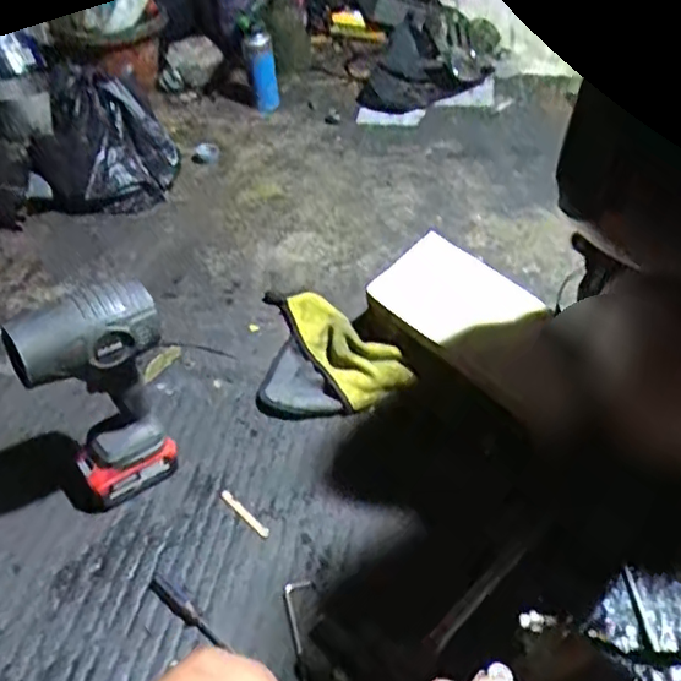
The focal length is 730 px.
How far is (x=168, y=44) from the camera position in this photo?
5.324ft

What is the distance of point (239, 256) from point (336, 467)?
421 millimetres

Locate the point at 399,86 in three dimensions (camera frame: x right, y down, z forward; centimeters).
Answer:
(13.3, -56.7, 162.8)

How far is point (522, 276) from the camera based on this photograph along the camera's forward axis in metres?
1.173

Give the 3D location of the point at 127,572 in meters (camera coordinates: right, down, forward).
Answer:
(-0.247, 0.270, 0.848)

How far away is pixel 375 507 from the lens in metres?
0.906

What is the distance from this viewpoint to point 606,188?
701 millimetres

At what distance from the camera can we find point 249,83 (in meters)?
1.525

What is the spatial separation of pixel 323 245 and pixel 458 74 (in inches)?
25.67

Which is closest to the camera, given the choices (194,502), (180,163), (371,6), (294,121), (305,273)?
(194,502)

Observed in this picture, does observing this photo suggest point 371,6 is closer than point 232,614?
No

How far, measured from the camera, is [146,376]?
1.057 metres

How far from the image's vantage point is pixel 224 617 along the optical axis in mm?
801

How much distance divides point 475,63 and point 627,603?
120.3cm

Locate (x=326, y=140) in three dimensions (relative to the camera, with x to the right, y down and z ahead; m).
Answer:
(-0.028, -0.397, 1.444)

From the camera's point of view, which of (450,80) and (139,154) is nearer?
(139,154)

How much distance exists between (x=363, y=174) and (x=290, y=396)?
50.7 centimetres

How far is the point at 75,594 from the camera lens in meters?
0.823

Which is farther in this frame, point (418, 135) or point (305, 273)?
point (418, 135)

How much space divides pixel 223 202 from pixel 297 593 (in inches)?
28.43

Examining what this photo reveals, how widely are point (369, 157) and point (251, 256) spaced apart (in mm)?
350

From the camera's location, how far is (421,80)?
1.639m

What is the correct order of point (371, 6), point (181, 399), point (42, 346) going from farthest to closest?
point (371, 6) → point (181, 399) → point (42, 346)
